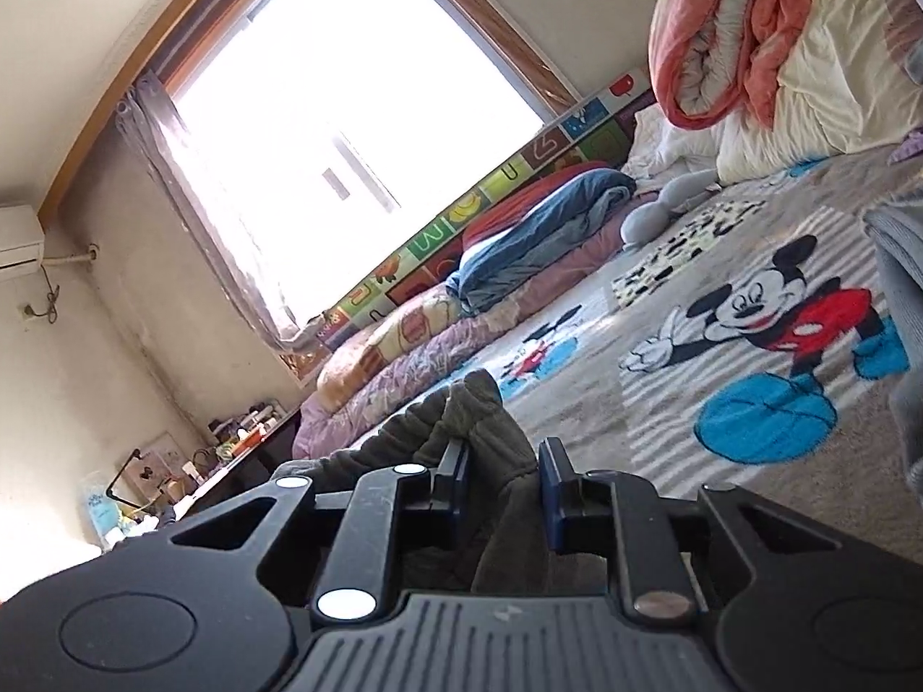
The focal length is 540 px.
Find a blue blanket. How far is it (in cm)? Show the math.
Location: (577, 211)
Opposite edges: (459, 299), (625, 175)
Apparent span = √((625 − 459)² + (299 − 175)²) = 207 px
Physical span ≈ 55.2 cm
Distance from the camera = focal length × physical span / apparent span = 540 × 55.2 / 207 = 144.0 cm
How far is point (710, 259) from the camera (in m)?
0.66
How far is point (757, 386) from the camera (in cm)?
33.8
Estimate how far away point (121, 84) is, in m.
1.82
